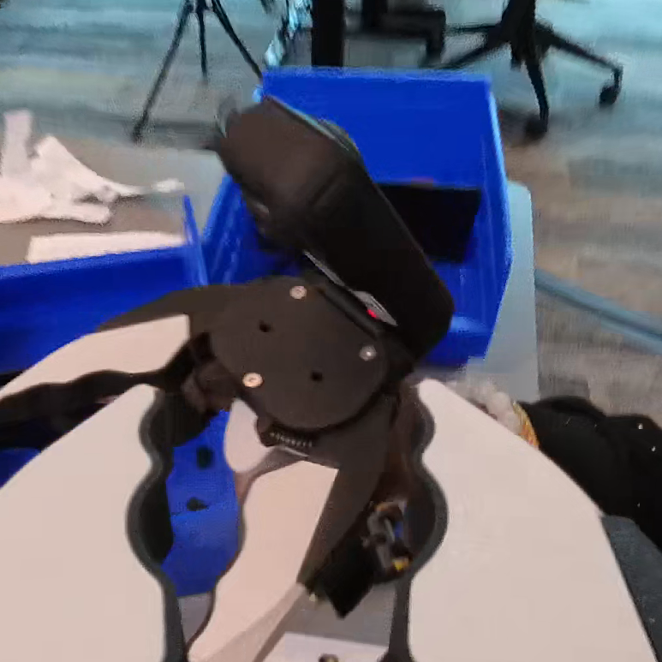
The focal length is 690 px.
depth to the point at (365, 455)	22.8 centimetres
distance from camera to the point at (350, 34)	291.4 centimetres
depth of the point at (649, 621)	7.5 centimetres
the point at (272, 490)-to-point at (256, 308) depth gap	4.3 centimetres
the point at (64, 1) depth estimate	311.7 centimetres
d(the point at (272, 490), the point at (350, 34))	292.9 centimetres
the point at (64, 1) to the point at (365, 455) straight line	340.7 centimetres
